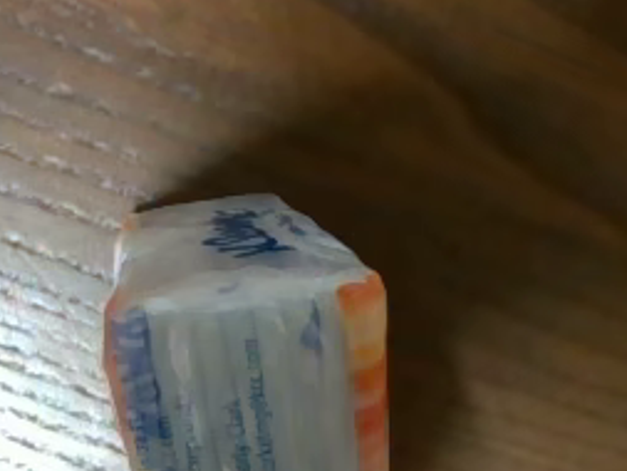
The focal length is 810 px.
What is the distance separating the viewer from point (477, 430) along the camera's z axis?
126mm

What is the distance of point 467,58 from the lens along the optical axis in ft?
0.382

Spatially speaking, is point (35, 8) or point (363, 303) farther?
point (35, 8)

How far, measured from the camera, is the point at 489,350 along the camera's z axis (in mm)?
124

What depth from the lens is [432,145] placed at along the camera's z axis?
0.118m

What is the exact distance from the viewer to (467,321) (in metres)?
0.123

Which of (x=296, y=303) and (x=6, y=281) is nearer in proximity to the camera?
(x=296, y=303)

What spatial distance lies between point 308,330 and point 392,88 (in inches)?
2.10

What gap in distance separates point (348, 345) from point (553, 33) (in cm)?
6.5

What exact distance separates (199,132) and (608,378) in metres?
0.073

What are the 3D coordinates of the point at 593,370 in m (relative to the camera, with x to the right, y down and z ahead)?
(0.043, 0.021, 0.126)

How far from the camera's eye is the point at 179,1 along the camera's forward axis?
0.367 feet

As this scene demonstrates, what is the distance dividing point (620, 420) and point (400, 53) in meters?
0.067

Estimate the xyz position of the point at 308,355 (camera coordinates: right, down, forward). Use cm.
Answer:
(-0.1, 1.1, 7.3)

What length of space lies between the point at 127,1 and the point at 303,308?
0.195 feet

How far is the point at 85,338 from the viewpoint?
11.9 cm

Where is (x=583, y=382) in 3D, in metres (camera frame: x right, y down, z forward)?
(0.042, 0.023, 0.126)

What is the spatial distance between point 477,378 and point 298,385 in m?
0.059

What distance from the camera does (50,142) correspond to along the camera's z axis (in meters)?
0.113

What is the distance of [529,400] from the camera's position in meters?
0.126

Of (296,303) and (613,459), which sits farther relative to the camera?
(613,459)
